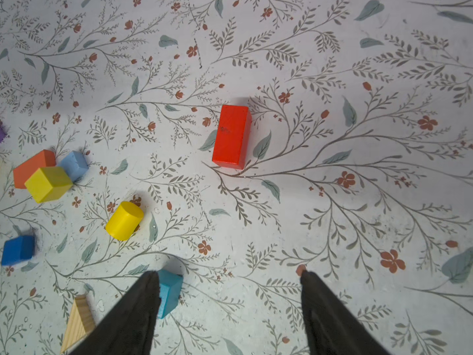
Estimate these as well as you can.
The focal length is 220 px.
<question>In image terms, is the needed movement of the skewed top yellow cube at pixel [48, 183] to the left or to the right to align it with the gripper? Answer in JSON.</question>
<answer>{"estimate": "right"}</answer>
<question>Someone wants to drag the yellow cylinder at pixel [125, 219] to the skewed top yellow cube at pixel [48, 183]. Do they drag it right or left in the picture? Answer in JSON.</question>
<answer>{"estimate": "left"}</answer>
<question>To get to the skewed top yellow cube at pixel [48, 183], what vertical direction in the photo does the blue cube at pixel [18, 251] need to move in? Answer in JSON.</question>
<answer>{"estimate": "up"}</answer>
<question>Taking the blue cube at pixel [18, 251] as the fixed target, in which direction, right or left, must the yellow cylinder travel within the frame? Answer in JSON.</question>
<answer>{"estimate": "left"}</answer>
